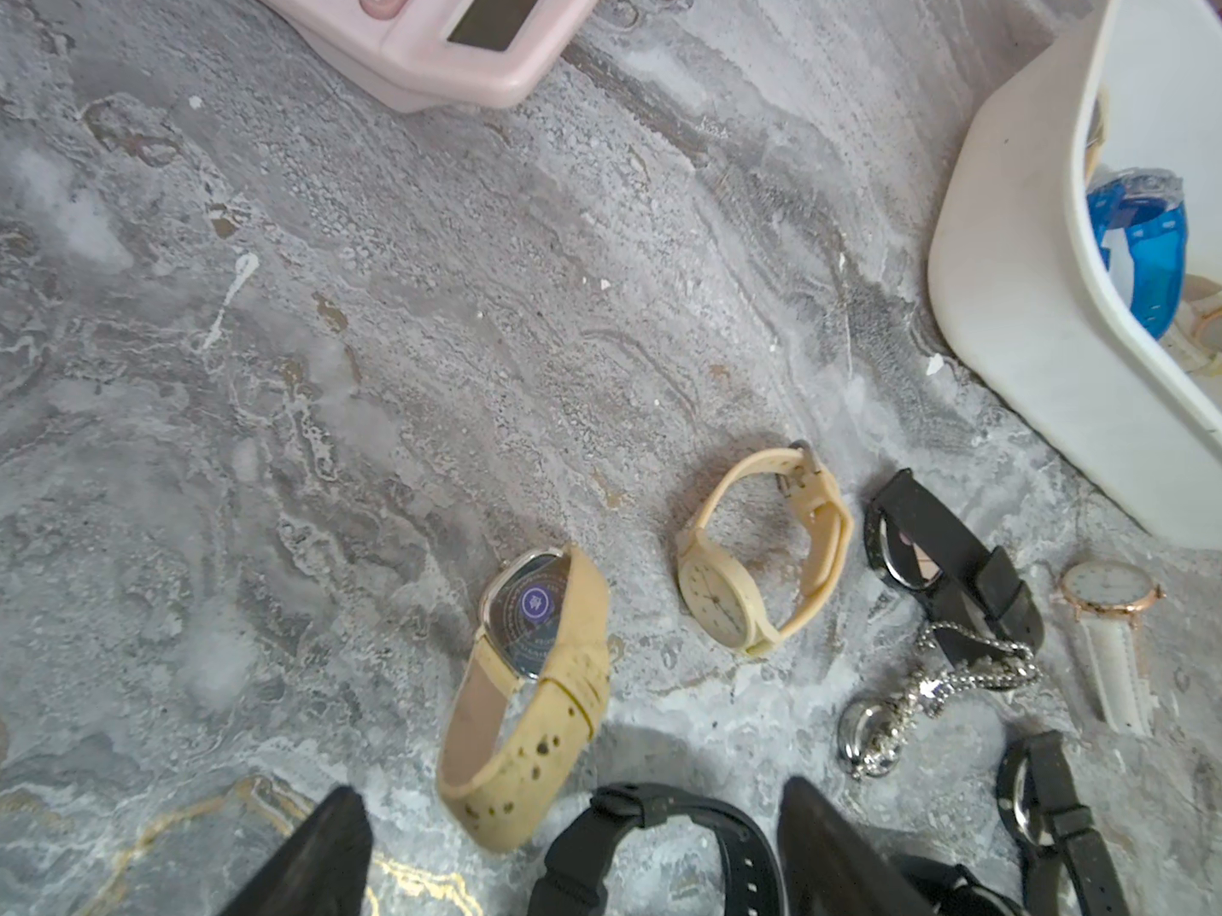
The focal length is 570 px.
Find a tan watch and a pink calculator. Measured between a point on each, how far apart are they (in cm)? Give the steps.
Tan watch: pixel (715, 582), depth ≈ 17.3 cm
Pink calculator: pixel (435, 31), depth ≈ 15.3 cm
Gap in the image plane ≈ 16.2 cm
Depth gap = 17.3 - 15.3 = 2.0 cm
Straight-line distance = sqrt(gap in the image plane^2 + depth gap^2) = sqrt(16.2^2 + 2.0^2) = 16.3 cm
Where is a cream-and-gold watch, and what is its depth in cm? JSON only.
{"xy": [1215, 340], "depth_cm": 30.0}
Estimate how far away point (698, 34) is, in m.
0.22
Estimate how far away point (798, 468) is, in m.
0.20
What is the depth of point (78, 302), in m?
0.14
